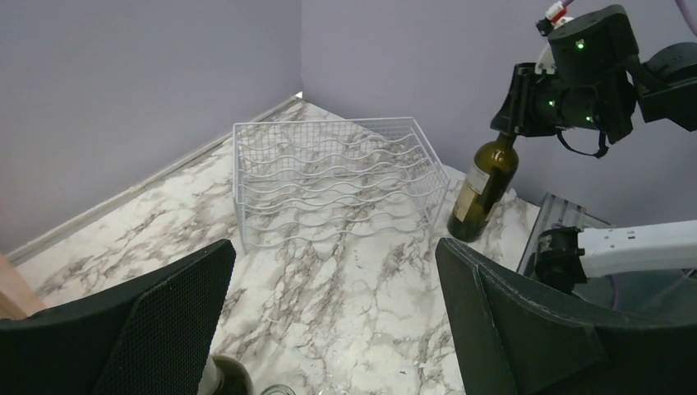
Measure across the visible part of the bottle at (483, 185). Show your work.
Physical size ≈ 6.8 cm
Edge pixels: (467, 177), (502, 195)
Apparent size = √((502 - 467)² + (195 - 177)²) = 39 px
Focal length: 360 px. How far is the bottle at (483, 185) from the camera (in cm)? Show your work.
Distance = focal length × physical size / apparent size = 360 × 6.8 / 39 = 62.8 cm
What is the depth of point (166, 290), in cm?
9.6
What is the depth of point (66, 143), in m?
0.598
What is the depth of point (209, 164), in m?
0.810
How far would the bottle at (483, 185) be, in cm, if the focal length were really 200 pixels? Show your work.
Distance = focal length × physical size / apparent size = 200 × 6.8 / 39 = 34.9 cm
